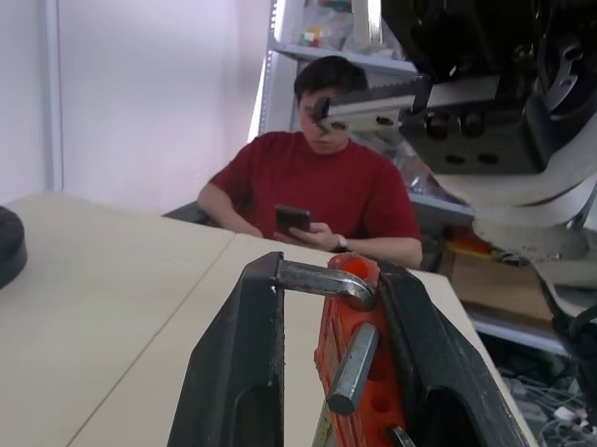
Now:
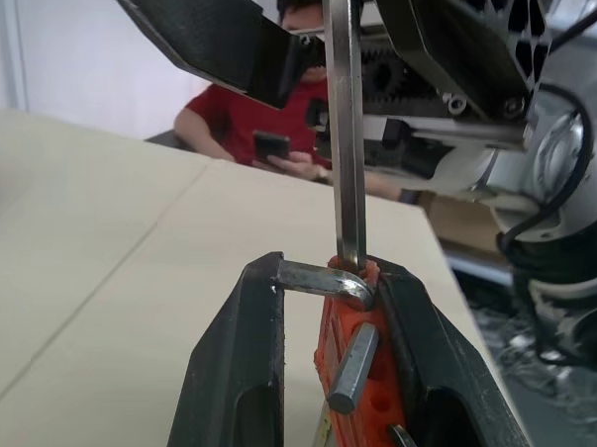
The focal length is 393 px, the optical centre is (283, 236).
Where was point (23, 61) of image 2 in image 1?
[61, 148]
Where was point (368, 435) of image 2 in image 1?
on the gripper
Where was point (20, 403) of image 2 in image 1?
out of view
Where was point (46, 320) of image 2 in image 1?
[75, 413]
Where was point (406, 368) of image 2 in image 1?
on the gripper
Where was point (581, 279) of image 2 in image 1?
out of view
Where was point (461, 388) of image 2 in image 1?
on the gripper
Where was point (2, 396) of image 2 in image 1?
out of view
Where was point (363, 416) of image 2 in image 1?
on the gripper
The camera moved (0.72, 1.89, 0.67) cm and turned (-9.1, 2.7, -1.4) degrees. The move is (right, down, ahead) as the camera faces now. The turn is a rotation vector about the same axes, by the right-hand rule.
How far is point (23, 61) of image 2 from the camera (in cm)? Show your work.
In image 1: (61, 148)
Lens distortion: small
With the camera's turn undone = (61, 148) rotated by (9.1, -2.7, 1.4) degrees = (26, 69)
Shift in y = 69 - 61 = 8 px, too small to triangulate
Depth by eye ≈ 85.9 cm
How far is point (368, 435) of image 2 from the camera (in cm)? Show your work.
In image 1: it moves with the camera, so can't triangulate
Depth by eye ≈ 6.3 cm
